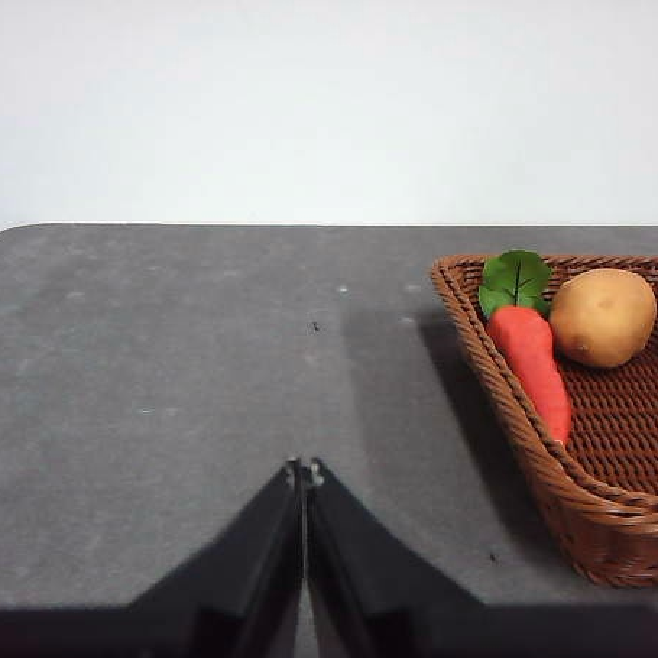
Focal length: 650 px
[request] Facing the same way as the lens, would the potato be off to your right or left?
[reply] right
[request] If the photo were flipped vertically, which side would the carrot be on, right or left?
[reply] right
